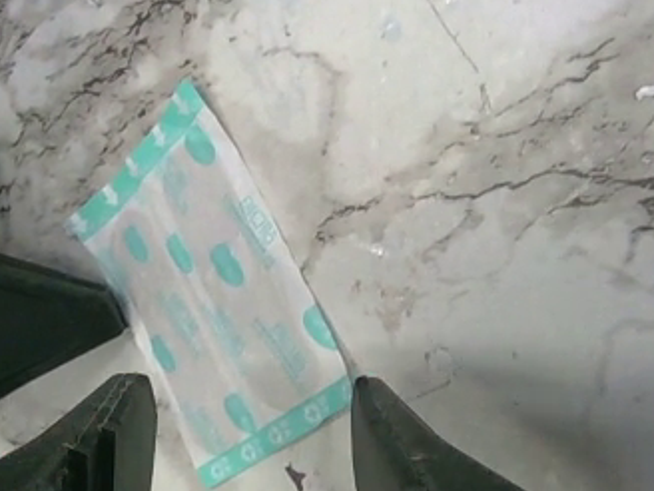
- Quick one: depth of the dotted gauze packet (m)? Leave out the unit.
= 0.206
- Give the true size of the dotted gauze packet along its longest axis. I need it in m. Leave out the unit.
= 0.089
